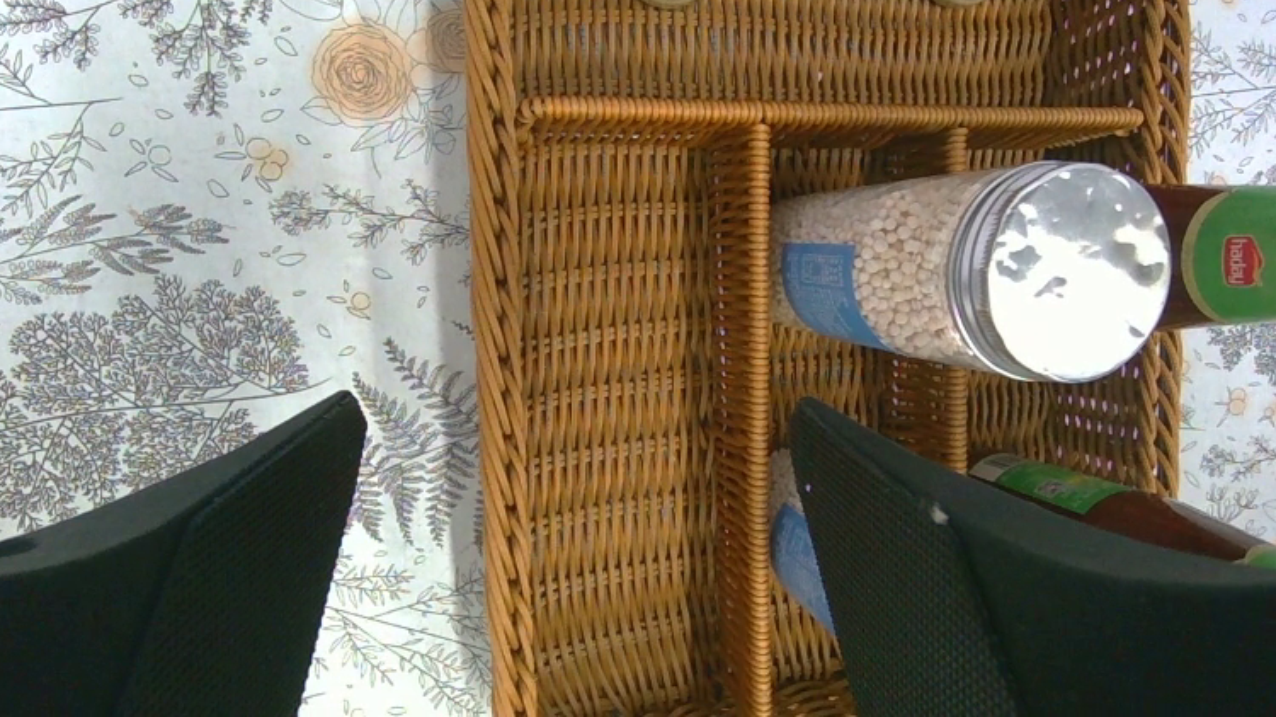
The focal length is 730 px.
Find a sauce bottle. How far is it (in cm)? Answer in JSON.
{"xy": [1234, 227], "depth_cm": 20.6}
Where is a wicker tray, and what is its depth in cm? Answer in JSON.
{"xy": [632, 162], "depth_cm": 31.2}
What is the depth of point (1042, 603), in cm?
6.9
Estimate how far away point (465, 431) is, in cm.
31.5
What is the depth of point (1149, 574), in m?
0.062
